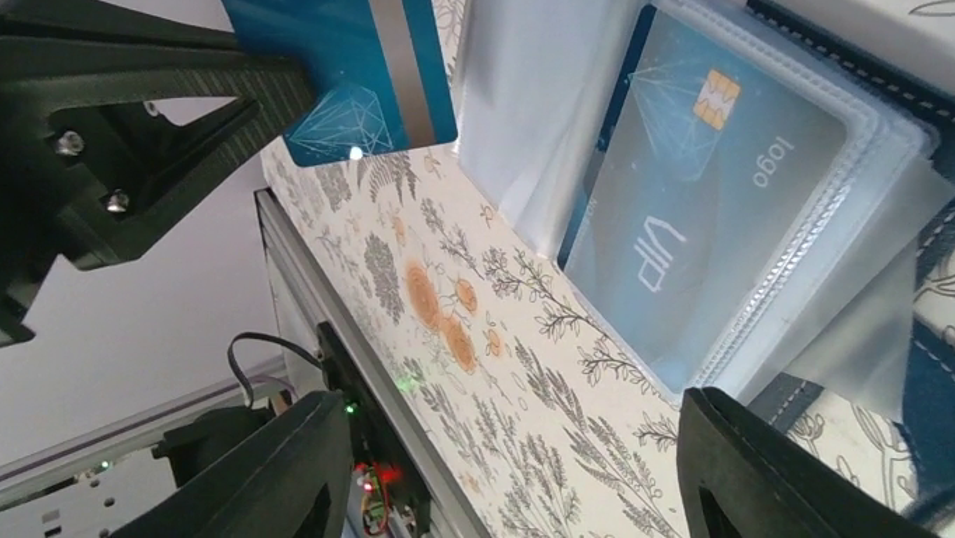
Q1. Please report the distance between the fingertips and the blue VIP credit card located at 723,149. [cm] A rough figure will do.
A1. 7 centimetres

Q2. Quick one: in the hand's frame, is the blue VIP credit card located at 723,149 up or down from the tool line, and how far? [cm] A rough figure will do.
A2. 3 centimetres up

